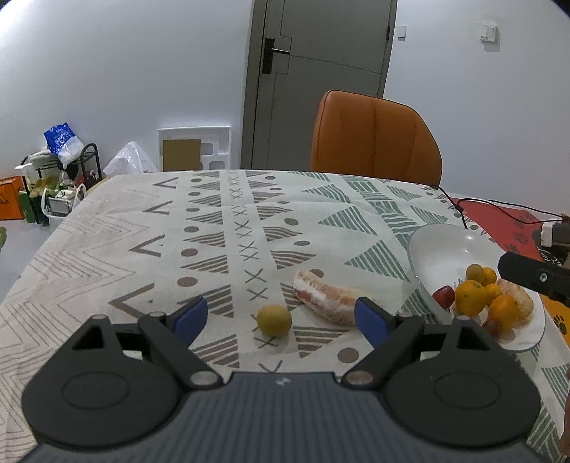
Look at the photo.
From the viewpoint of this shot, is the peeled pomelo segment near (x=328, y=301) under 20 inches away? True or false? True
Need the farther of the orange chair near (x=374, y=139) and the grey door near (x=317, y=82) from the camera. The grey door
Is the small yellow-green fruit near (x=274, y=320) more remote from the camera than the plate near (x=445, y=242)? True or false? False
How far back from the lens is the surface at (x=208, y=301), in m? About 0.220 metres
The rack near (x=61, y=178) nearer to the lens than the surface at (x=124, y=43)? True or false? False
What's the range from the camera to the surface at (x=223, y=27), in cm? About 113.9 centimetres
